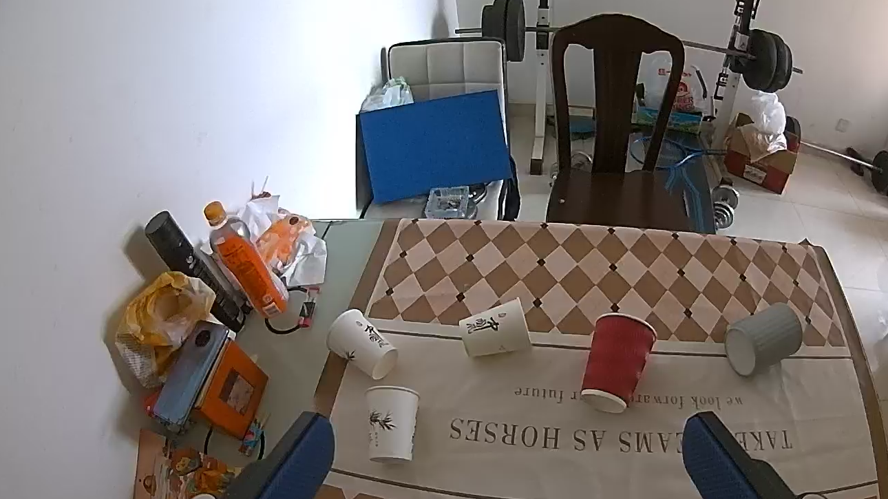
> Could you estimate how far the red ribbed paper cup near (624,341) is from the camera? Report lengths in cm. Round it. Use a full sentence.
The red ribbed paper cup near (624,341) appears at a camera distance of 52 cm.
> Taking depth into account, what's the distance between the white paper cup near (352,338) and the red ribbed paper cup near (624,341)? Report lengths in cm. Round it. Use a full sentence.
Measured point to point, the white paper cup near (352,338) and the red ribbed paper cup near (624,341) are 36 cm apart.
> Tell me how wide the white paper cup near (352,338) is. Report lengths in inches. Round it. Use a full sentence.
To fit around the white paper cup near (352,338), the fingers should spread 2 in.
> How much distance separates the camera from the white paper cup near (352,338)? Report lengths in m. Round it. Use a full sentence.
The distance from the camera to the white paper cup near (352,338) is 0.55 m.
